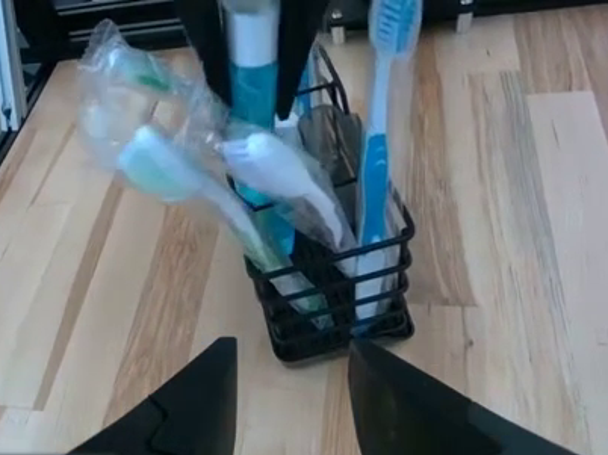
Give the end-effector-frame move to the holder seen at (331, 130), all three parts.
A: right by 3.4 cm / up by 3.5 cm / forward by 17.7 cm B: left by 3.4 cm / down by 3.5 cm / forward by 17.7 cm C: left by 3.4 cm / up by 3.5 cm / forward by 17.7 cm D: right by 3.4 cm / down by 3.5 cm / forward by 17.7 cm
A
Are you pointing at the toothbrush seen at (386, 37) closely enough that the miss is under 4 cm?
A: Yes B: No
B
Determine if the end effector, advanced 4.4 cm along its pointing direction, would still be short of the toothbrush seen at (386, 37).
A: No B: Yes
B
